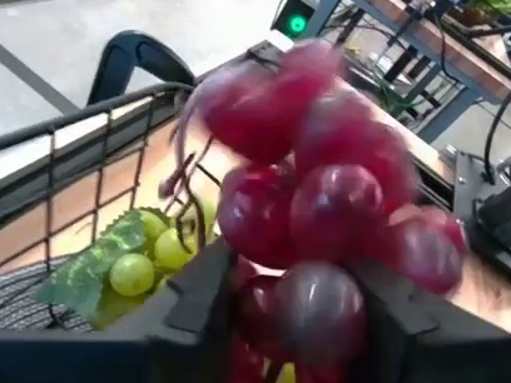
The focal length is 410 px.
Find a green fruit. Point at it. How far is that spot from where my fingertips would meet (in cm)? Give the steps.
Where the fingertips would meet: pixel (284, 254), depth: about 11.0 cm
Green fruit: pixel (134, 270), depth: about 15.4 cm
Ahead = object depth - fingertip depth = 15.4 - 11.0 = 4.4 cm
Right of the fingertips: about -5.3 cm
Down from the fingertips: about 1.4 cm
Distance = sqrt(ahead^2 + right^2 + down^2) = sqrt(4.4^2 + (-5.3)^2 + 1.4^2) = 7.0 cm
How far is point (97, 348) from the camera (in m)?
0.034
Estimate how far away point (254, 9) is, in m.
3.018
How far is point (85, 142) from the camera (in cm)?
30.1
